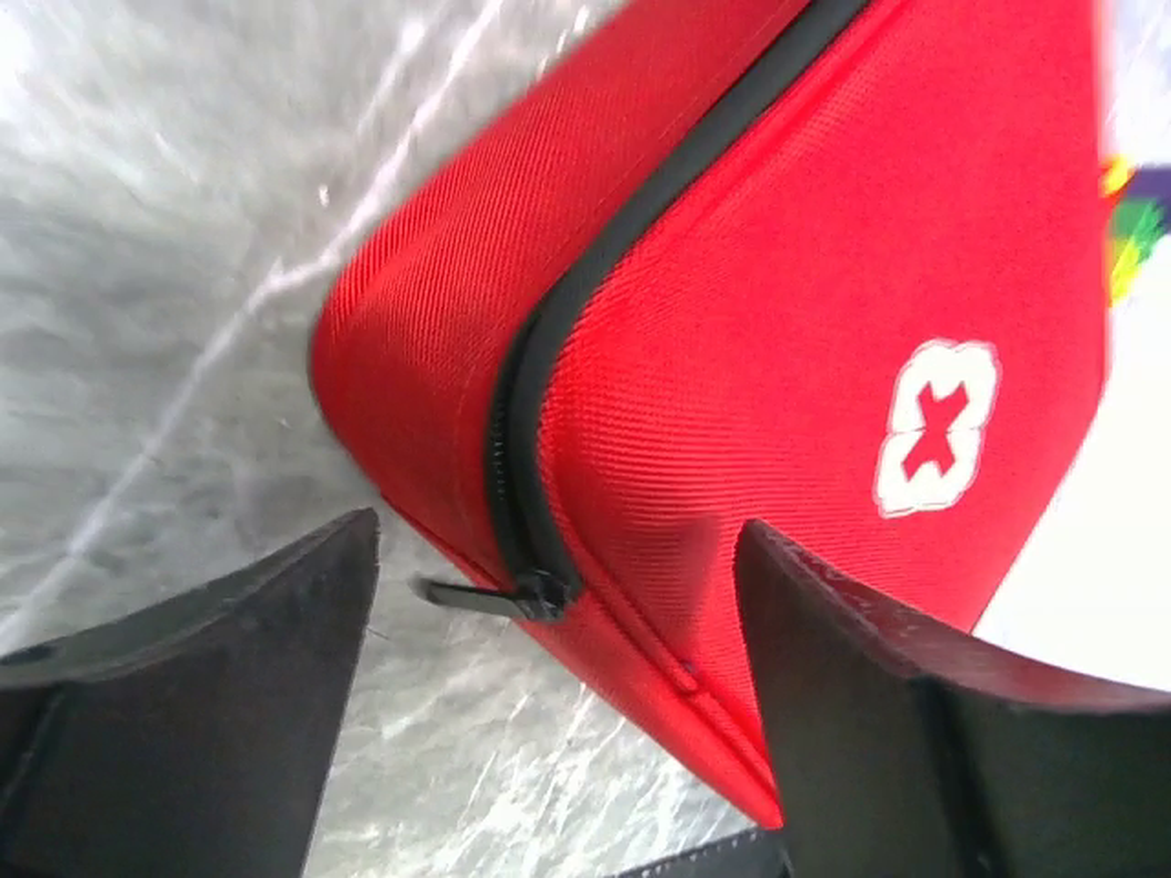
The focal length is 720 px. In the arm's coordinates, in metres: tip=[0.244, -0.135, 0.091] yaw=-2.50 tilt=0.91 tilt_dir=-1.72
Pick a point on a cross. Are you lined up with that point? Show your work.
Cross: pixel (941, 412)
Spot straight below the gripper: (554, 528)
Error right in the picture ≈ 0.131 m
Error up in the picture ≈ 0.008 m
Picture right, in the arm's axes = (cos(yaw), sin(yaw)) = (cos(-2.50), sin(-2.50)) = (-0.801, -0.598)
Picture up, in the arm's axes = (-sin(yaw), cos(yaw)) = (0.598, -0.801)
Move = error right × picture right + error up × picture up = 0.131 × (-0.801, -0.598) + 0.008 × (0.598, -0.801) = (-0.100, -0.085) m
Goal = tip + move = (0.244, -0.135) + (-0.100, -0.085) = (0.144, -0.220) m
Distance to move = √((-0.100)² + (-0.085)²) = 0.131 m
Lined up (within 0.02 m)? 0.131 ≥ 0.02, so no
